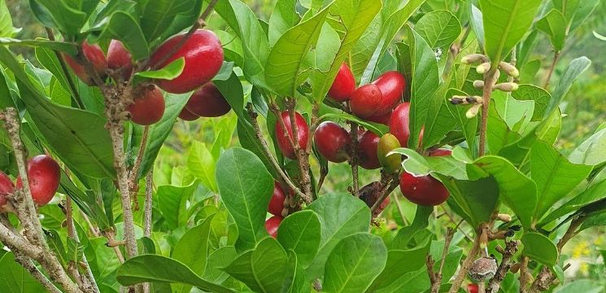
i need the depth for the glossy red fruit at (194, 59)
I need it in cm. 33.0 centimeters
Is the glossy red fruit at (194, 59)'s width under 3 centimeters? yes
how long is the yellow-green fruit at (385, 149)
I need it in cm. 1.3 centimeters
